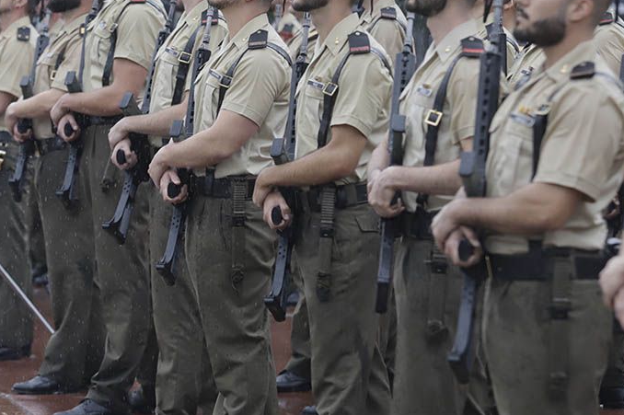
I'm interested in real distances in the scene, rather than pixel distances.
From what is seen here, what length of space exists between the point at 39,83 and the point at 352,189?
3.83m

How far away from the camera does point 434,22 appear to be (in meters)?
6.60

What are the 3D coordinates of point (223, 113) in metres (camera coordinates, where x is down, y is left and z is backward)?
(-0.38, 0.35, -7.48)

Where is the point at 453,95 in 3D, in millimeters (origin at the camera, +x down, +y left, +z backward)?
(-378, -476, -6329)

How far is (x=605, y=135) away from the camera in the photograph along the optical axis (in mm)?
5511

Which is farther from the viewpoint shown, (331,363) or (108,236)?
(108,236)

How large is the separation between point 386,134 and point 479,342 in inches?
32.4

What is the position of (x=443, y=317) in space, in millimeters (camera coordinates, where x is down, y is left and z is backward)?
(366, -435, -6259)

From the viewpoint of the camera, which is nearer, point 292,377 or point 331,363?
point 331,363

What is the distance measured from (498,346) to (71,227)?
4545 millimetres

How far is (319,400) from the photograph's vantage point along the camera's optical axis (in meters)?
6.97

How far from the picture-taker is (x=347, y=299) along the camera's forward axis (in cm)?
692

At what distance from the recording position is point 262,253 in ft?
25.3

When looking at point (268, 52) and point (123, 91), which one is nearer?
point (268, 52)

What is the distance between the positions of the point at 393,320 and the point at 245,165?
0.94m

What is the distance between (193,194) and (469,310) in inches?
87.3

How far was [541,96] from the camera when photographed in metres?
5.63

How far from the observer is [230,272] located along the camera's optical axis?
766 centimetres

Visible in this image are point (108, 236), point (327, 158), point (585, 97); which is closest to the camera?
point (585, 97)

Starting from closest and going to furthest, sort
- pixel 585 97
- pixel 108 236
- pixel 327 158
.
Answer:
pixel 585 97 < pixel 327 158 < pixel 108 236

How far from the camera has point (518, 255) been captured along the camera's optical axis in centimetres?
565

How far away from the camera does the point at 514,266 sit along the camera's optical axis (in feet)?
18.6

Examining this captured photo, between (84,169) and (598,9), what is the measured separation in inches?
174
